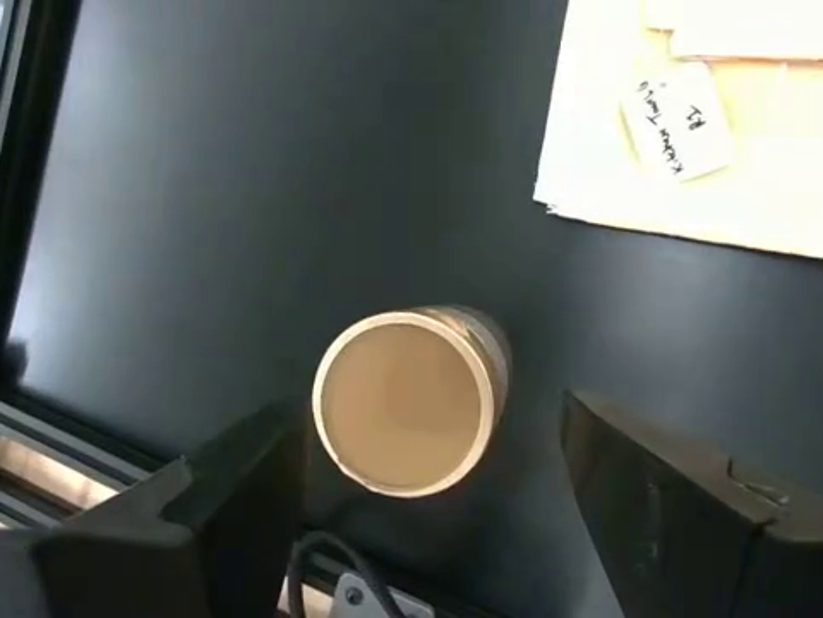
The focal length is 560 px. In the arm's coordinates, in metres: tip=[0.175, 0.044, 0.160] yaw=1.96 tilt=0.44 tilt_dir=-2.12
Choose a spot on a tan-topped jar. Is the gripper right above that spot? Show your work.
Tan-topped jar: at (408, 400)
Where the gripper would land: (474, 378)
Error right in the image: about -0.022 m
Error up in the image: about -0.008 m
Image right, in the arm's axes = (cos(yaw), sin(yaw)) = (cos(1.96), sin(1.96)) = (-0.379, 0.925)
Image up, in the arm's axes = (-sin(yaw), cos(yaw)) = (-0.925, -0.379)
Move = error right * image right + error up * image up = -0.022 * (-0.379, 0.925) + (-0.008) * (-0.925, -0.379) = (0.016, -0.017) m
Goal = tip + move = (0.175, 0.044) + (0.016, -0.017) = (0.191, 0.027) m
Distance to move = sqrt(0.016^2 + (-0.017)^2) = 0.023 m
Lined up (within 0.02 m)? 0.023 >= 0.02, so no
